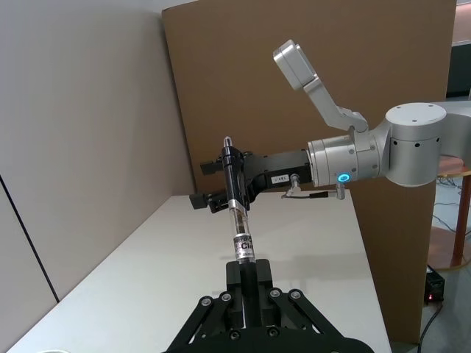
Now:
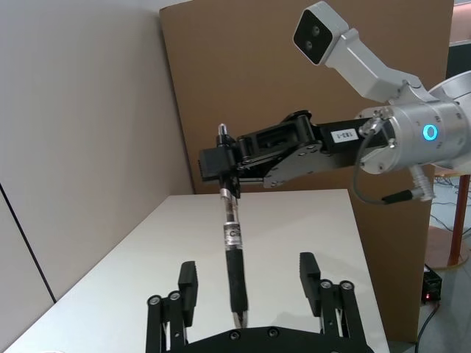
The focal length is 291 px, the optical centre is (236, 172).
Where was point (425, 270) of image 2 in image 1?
[428, 271]
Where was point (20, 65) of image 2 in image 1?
[24, 67]
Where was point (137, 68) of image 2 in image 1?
[140, 69]
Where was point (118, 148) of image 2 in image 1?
[120, 149]
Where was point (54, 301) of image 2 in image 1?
[57, 301]
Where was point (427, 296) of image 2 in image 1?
[430, 297]
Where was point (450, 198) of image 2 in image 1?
[453, 199]
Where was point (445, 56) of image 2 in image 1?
[447, 57]
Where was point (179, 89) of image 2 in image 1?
[182, 90]
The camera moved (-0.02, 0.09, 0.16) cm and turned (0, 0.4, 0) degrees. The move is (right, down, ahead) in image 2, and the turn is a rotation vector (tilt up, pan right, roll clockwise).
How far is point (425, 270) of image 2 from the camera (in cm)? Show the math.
In image 1: (428, 271)
Lens distortion: small
Corrected for the turn = (428, 271) rotated by (0, -0.4, 0) degrees = (425, 271)
Shift in y = 271 - 270 = 1 px, too small to triangulate
Estimated depth ≈ 115.9 cm
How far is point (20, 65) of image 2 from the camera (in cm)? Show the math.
In image 1: (24, 67)
Lens distortion: small
Corrected for the turn = (24, 67) rotated by (0, -0.4, 0) degrees = (21, 66)
Shift in x = 21 - 20 = 1 px, too small to triangulate
Estimated depth ≈ 44.7 cm
